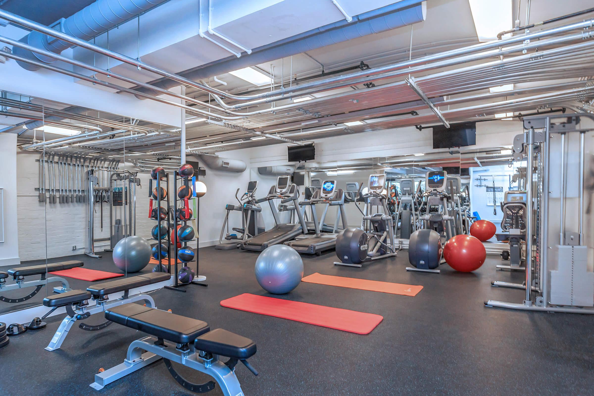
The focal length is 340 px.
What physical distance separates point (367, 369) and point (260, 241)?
586 centimetres

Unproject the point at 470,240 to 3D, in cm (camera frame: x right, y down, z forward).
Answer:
(280, 69, 544)

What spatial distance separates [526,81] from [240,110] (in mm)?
4979

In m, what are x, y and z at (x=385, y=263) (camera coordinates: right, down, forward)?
(1.74, 1.28, 6.62)

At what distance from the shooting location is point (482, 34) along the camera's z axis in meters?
4.35

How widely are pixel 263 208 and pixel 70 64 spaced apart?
7.36m

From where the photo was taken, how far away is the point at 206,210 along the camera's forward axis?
949cm

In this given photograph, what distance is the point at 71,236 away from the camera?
13.8 feet

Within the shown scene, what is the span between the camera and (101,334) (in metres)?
3.24

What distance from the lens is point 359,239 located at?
625 cm

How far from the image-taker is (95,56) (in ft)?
12.8

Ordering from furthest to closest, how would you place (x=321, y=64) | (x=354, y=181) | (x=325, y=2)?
(x=354, y=181), (x=321, y=64), (x=325, y=2)

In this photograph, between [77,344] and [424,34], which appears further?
[424,34]

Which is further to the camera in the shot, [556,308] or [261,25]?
[556,308]

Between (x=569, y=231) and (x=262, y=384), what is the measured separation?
375cm

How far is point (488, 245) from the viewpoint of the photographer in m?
7.58

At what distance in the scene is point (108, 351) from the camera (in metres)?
2.87

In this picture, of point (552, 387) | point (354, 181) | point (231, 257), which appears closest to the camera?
point (552, 387)

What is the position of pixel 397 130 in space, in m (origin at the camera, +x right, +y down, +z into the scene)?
(2.49, -1.67, 8.30)

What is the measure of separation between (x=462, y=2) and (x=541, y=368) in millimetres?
3615

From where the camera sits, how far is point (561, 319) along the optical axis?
351 cm

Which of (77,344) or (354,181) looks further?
(354,181)

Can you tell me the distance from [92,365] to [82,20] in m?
2.87
